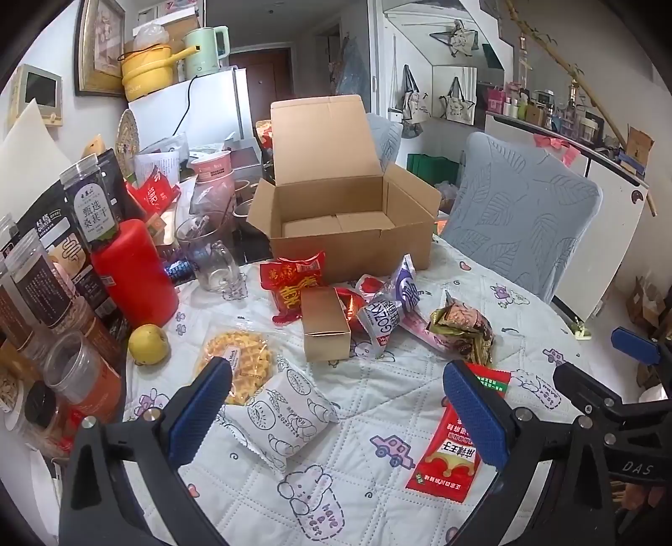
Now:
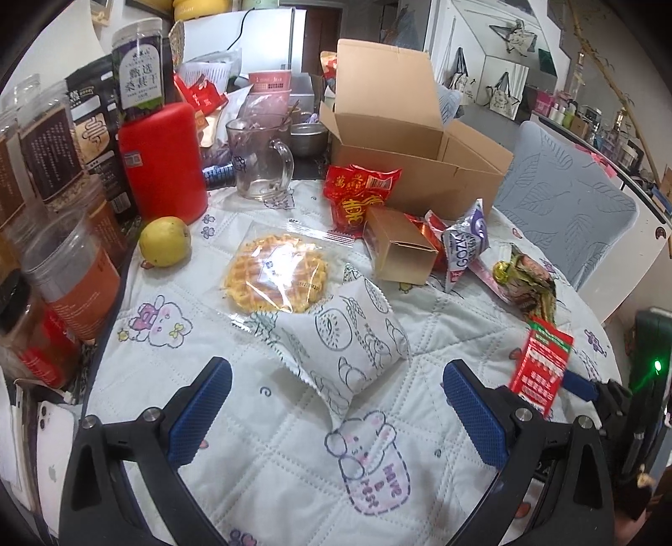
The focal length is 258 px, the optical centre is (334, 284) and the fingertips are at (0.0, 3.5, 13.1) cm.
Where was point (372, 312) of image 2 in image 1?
[293, 397]
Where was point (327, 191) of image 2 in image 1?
[264, 284]
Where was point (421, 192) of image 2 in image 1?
[354, 260]
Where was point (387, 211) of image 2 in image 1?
[316, 293]
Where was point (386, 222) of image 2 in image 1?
[309, 309]
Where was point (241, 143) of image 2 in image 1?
[190, 249]
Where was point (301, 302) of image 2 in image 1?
[250, 388]
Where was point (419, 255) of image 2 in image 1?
[335, 338]
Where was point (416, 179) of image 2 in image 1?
[344, 251]
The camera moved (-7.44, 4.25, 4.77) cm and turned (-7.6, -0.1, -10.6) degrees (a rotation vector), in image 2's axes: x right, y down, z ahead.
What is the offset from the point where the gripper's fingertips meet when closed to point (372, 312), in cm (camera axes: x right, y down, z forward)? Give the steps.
Same point in image 1: (293, 397)
Lens distortion: small
Without the rotation = (293, 397) rotated by (7.6, 0.1, 10.6) degrees = (279, 350)
Parallax in x = 279 - 372 = -93 px
Pixels from centre = 279 - 334 = -55 px
Depth = (focal length × move right - pixels from centre × move ahead) / parallax = (258 × (-7.44) - (-55) × 4.77) / (-93) = (-1919.52 - (-262.35)) / (-93) = -1657.17 / (-93) = 17.8 cm
Right of the camera = (x - centre x) × depth / focal length = (372 - 334) × 17.8 / 258 = 2.6 cm
Down from the camera = (y - centre y) × depth / focal length = (312 - 284) × 17.8 / 258 = 1.9 cm
From the fingertips = (right, down, depth) - fingertips = (2.6, 1.9, 17.8) - (0.0, 3.5, 13.1) = (2.6, -1.6, 4.7) cm
Is that point where the fingertips would close? no
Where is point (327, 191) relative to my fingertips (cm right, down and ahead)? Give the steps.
Same point in image 1: (264, 284)
Lens distortion: small
Without the rotation = (264, 284) rotated by (7.6, 0.1, 10.6) degrees = (268, 237)
Parallax in x = 268 - 327 = -59 px
Pixels from centre = 268 - 334 = -66 px
Depth = (focal length × move right - pixels from centre × move ahead) / parallax = (258 × (-7.44) - (-66) × 4.77) / (-59) = (-1919.52 - (-314.82)) / (-59) = -1604.7 / (-59) = 27.2 cm
Right of the camera ≈ -0.8 cm
Down from the camera ≈ -10.1 cm
From the fingertips = (right, down, depth) - fingertips = (-0.8, -10.1, 27.2) - (0.0, 3.5, 13.1) = (-0.8, -13.6, 14.1) cm
Is that point where the fingertips would close? no
